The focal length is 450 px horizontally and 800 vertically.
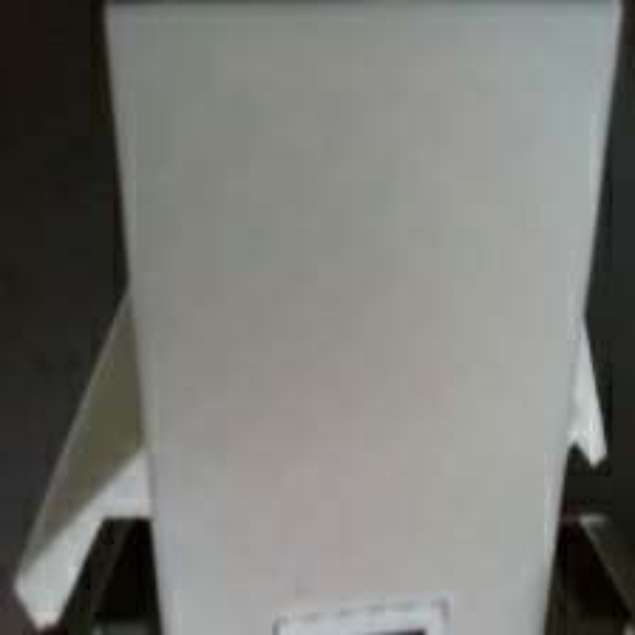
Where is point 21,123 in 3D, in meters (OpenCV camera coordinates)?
(-0.132, -0.047, 0.196)

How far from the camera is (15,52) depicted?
7.48 inches

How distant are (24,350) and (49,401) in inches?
0.71

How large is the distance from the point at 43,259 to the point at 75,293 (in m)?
0.02

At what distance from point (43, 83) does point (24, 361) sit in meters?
0.08

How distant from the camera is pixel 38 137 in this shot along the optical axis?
0.20 meters

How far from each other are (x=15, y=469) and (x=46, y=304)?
0.177ft

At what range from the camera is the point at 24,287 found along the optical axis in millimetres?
210

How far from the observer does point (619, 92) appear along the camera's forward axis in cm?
24.2

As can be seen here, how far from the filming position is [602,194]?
25.3 centimetres

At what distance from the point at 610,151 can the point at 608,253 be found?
0.03 m

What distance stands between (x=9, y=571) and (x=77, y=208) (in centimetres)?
12.0

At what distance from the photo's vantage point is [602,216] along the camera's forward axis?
0.26 m

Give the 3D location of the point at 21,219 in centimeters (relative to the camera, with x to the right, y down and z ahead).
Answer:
(-13.6, -2.4, 20.4)

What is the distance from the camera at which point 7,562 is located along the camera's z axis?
0.23m

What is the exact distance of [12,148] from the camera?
19.7 centimetres

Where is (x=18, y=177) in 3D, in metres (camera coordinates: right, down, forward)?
(-0.135, -0.034, 0.200)

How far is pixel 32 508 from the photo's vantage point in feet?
0.76
